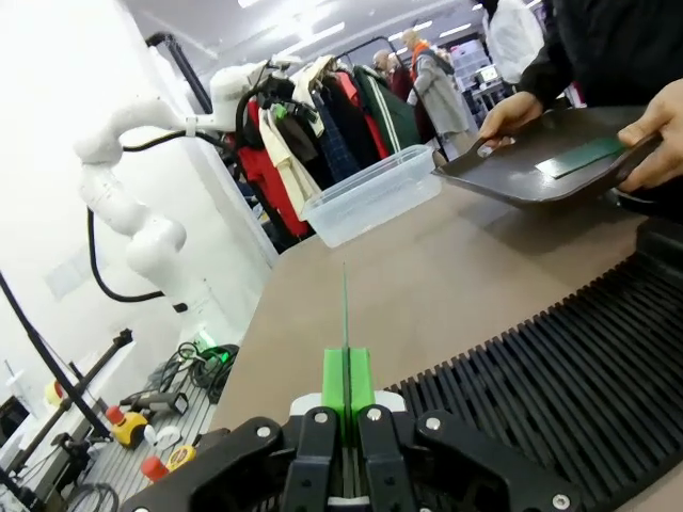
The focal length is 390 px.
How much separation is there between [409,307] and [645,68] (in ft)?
1.50

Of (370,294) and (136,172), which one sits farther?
(136,172)

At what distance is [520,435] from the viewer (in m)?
0.21

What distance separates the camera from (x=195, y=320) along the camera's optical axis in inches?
37.92

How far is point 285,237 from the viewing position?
7.799ft

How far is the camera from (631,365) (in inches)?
7.95

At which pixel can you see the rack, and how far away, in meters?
(555, 405), 0.211 meters

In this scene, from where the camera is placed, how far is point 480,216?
61.4cm

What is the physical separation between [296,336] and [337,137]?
1.57 m

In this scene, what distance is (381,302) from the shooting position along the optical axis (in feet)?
1.72

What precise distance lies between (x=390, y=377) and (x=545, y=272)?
0.20 metres

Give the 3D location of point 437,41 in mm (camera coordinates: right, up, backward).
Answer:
(1900, 4532, -6724)

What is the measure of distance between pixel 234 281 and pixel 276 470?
2036mm

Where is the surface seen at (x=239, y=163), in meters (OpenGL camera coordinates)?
(-0.615, 0.609, -2.197)

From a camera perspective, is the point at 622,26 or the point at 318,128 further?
the point at 318,128

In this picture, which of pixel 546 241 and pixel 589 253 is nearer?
pixel 589 253

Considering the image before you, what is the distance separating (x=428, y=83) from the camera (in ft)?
9.70

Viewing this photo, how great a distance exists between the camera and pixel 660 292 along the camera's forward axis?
232 mm

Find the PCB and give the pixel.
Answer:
(346, 308)
